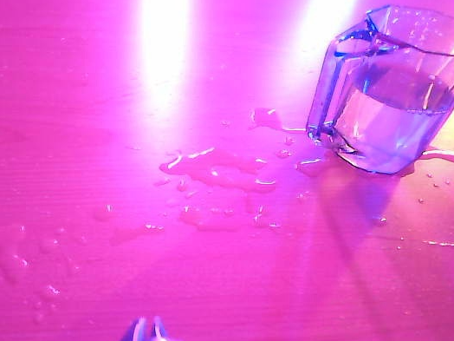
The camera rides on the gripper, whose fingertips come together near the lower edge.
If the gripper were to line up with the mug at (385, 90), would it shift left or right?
Hmm, right.

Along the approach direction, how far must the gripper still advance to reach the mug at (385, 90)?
Roughly 19.2 centimetres ahead of the tips.

